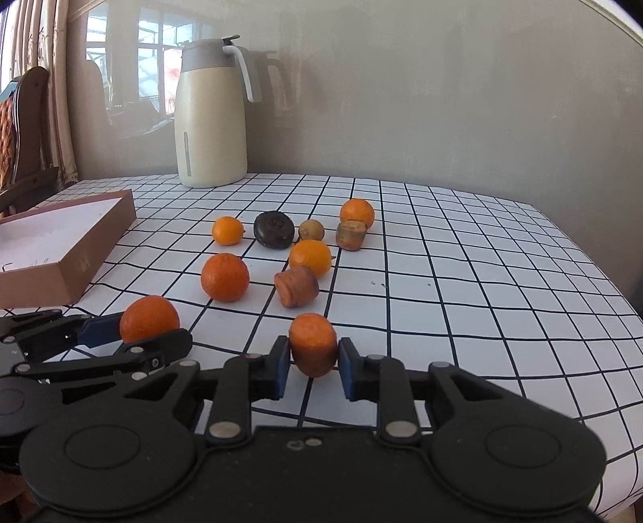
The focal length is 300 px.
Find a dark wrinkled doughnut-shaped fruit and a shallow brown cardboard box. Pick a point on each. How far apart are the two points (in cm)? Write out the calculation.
Dark wrinkled doughnut-shaped fruit: pixel (273, 227), depth ≈ 29.8 cm
Shallow brown cardboard box: pixel (59, 284), depth ≈ 20.2 cm
Offset across the image ≈ 20.1 cm
Depth offset = 29.8 - 20.2 = 9.6 cm
Straight-line distance = sqrt(offset across the image^2 + depth offset^2) = sqrt(20.1^2 + 9.6^2) = 22.3 cm
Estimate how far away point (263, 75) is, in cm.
49.5
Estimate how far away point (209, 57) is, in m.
0.380
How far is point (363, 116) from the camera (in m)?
0.510
